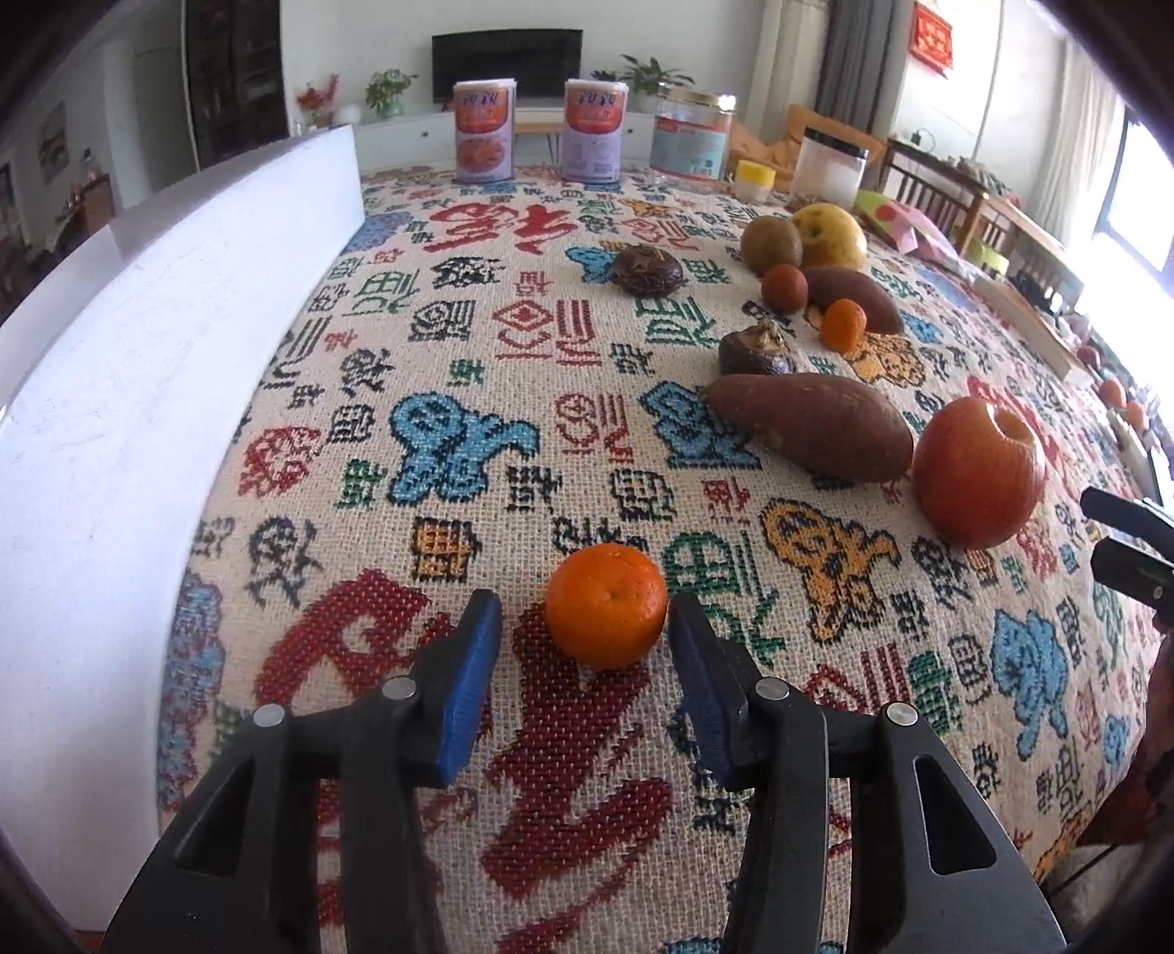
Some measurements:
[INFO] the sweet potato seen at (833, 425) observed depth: 5.8 inches
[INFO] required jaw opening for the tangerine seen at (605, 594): 1.2 inches
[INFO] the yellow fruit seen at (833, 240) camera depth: 10.1 inches
